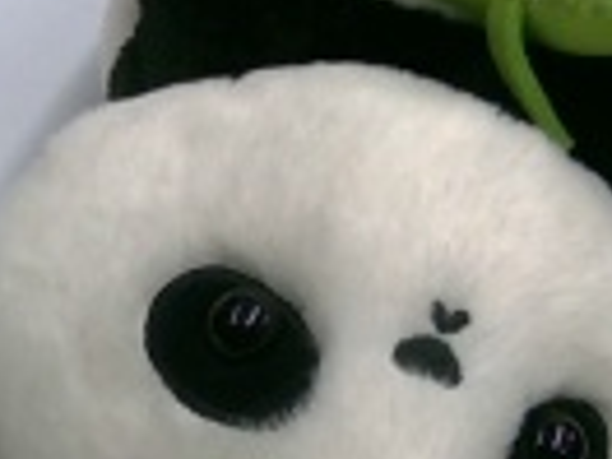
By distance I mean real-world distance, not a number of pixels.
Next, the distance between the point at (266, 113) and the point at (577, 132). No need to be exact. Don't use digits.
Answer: Fifty-six millimetres
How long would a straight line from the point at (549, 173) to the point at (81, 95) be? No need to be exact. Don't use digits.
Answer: One hundred eighty-seven millimetres
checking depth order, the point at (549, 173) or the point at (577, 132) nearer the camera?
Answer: The point at (549, 173)
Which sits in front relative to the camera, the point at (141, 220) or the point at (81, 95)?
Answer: The point at (141, 220)
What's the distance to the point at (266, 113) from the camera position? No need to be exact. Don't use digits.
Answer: One hundred fifty-four millimetres
